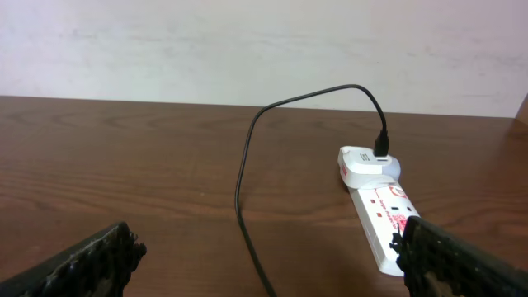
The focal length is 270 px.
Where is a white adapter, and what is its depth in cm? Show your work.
Position in the image: (369, 172)
Edges: (358, 217), (407, 197)
Size in the image = sqrt((407 - 358)^2 + (217 - 197)^2) = 53 px
Real size: about 6.7 cm
Distance from the camera = focal length * real size / size in the image = 270 * 6.7 / 53 = 34.1 cm
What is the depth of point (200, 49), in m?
0.563
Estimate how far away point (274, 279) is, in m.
0.257
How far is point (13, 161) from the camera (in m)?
0.420
